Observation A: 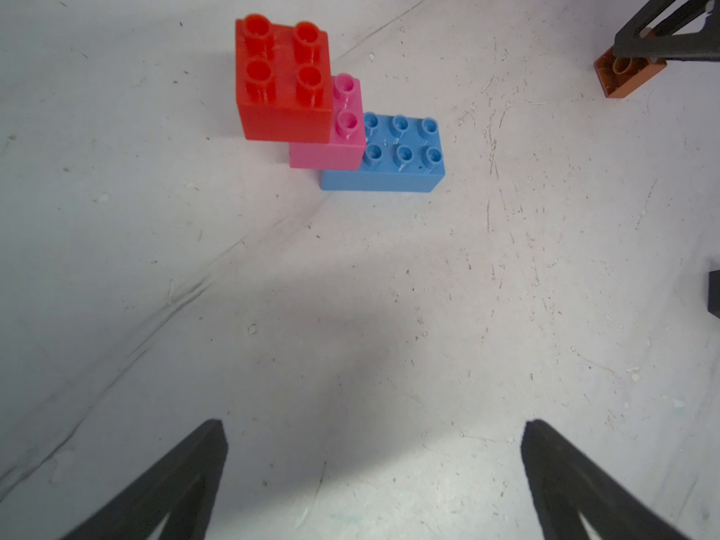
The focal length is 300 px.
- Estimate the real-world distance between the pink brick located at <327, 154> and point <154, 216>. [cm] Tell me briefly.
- That's roughly 8.2 centimeters.
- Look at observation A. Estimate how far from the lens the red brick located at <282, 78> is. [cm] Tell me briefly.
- 10.4 centimeters.
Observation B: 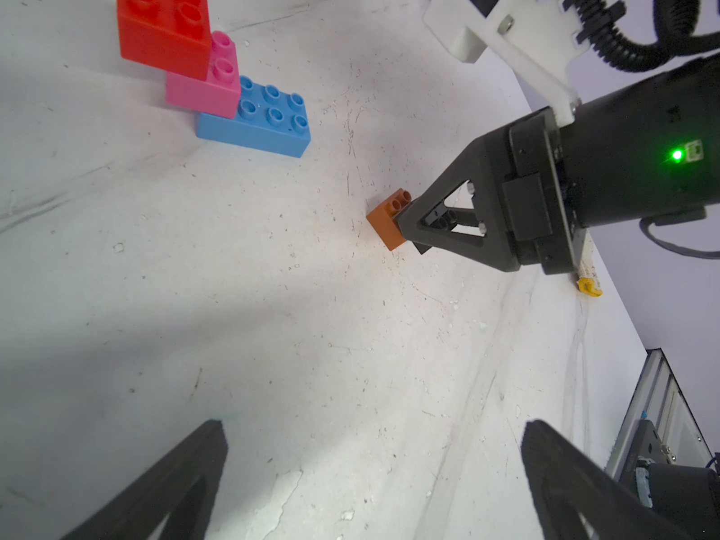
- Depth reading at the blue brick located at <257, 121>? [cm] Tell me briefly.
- Roughly 18.1 centimeters from the viewpoint.
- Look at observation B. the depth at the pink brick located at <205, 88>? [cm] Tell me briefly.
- The pink brick located at <205, 88> sits about 15.1 centimeters away.
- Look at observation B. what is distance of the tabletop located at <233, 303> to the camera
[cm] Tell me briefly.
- About 16.1 centimeters from the camera.
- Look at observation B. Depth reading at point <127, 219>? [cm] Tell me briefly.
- I'd say 14.8 centimeters.
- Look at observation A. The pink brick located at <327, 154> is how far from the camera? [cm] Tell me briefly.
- About 13.0 centimeters.
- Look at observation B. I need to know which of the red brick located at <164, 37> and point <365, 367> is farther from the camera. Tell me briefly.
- I'd go with point <365, 367>.
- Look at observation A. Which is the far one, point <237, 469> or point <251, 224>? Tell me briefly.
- Farther: point <251, 224>
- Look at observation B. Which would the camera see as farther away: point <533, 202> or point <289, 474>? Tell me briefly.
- Point <289, 474>, it's more distant.
